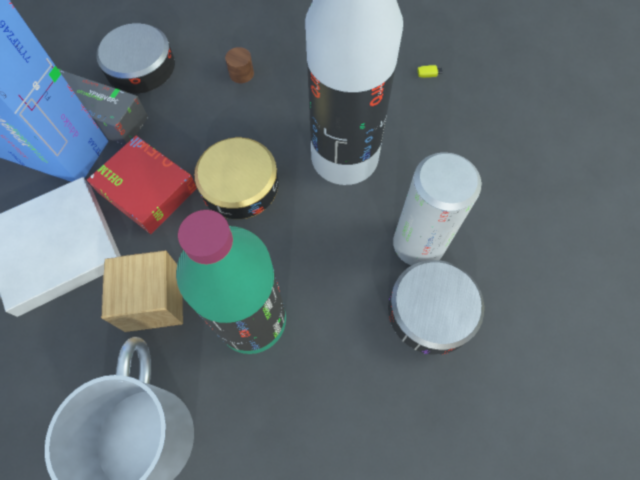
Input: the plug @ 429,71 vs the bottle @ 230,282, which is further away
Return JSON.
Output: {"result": "plug"}
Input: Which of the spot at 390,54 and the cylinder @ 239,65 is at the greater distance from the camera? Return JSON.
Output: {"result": "cylinder @ 239,65"}
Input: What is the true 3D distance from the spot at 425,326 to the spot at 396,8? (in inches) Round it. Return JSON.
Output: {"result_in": 10}
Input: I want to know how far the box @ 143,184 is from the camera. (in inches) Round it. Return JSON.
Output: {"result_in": 20}
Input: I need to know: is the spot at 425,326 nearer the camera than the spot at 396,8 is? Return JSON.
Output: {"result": false}
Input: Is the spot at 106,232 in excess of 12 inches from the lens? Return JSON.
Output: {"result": true}
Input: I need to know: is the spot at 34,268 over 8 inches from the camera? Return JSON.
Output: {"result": true}
